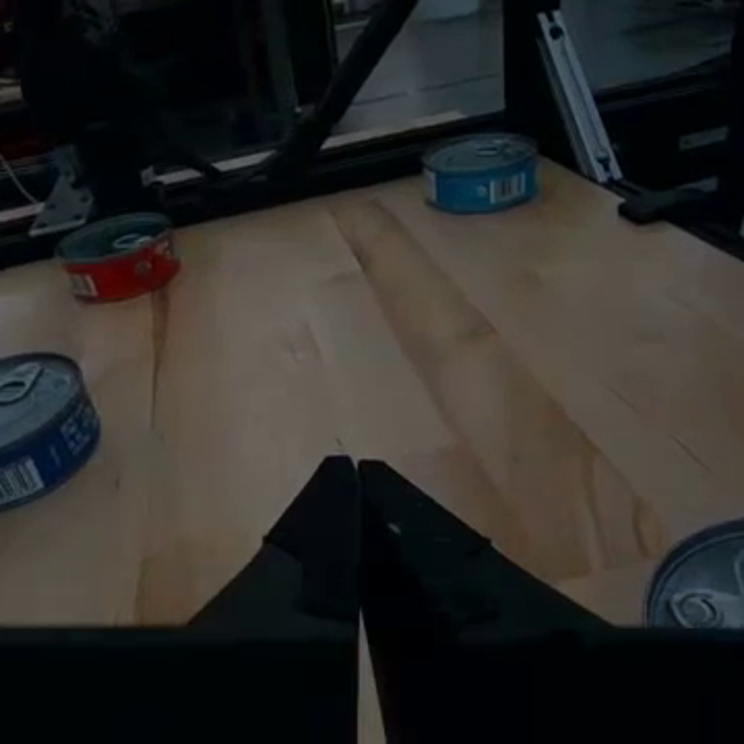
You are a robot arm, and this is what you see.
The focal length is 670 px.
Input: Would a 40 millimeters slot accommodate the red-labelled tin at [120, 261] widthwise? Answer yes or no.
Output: No.
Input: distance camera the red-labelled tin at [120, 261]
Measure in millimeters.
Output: 457 millimeters.
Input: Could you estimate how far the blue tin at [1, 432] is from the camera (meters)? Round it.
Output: 0.29 meters.
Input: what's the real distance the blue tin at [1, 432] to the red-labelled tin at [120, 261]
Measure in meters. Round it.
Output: 0.19 meters.
